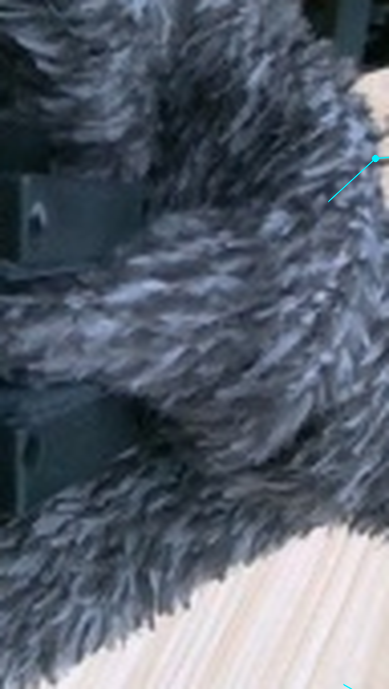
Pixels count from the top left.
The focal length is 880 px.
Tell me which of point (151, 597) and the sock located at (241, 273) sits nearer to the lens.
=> the sock located at (241, 273)
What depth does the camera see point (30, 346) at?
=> 0.082 meters
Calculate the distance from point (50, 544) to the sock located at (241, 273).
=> 0.038 meters
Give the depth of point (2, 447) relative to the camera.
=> 0.074 meters
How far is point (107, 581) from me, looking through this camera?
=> 0.104 meters
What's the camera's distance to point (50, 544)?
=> 0.101 meters
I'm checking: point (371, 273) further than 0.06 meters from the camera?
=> yep
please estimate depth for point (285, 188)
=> 0.091 meters
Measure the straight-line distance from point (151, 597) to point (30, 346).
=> 0.039 meters
